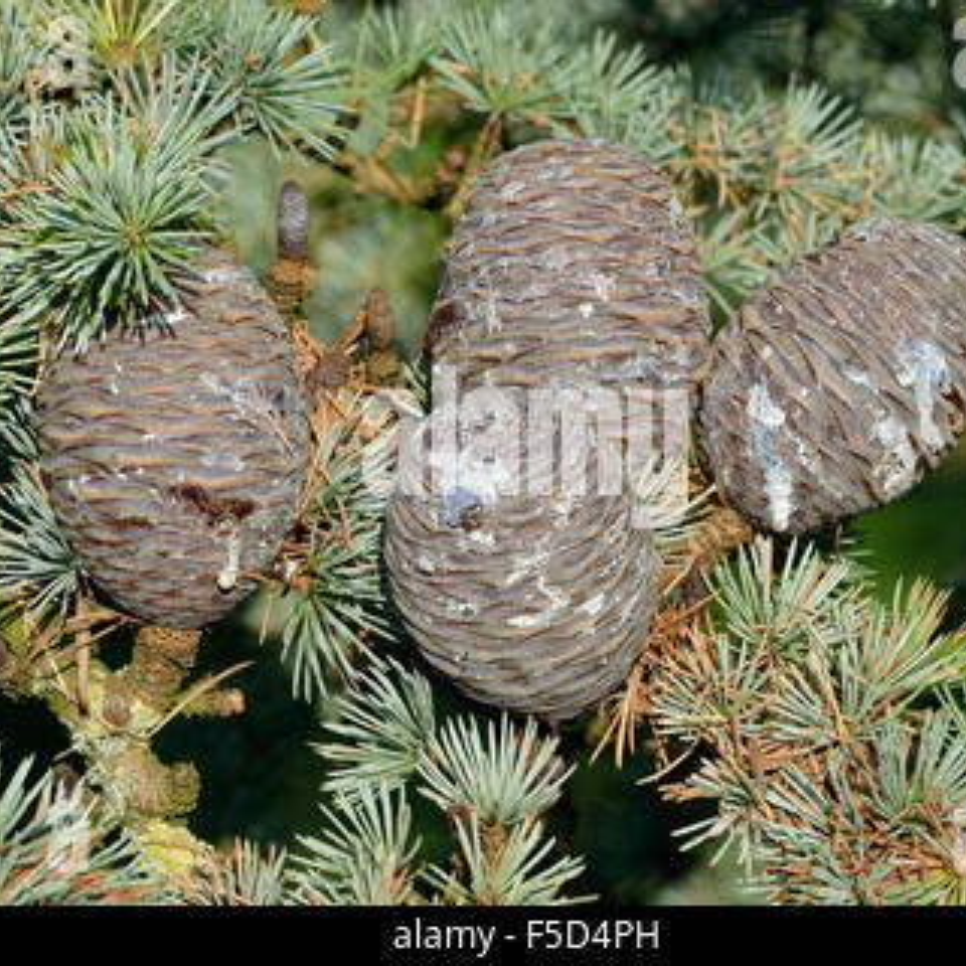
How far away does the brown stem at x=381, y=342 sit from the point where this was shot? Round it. 49 centimeters
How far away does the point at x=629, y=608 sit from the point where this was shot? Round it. 46 centimeters
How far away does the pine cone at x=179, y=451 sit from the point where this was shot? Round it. 45 centimeters
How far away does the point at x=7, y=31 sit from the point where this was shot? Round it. 48 centimeters
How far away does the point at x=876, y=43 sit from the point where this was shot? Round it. 61 centimeters
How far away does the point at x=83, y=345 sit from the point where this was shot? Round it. 45 centimeters
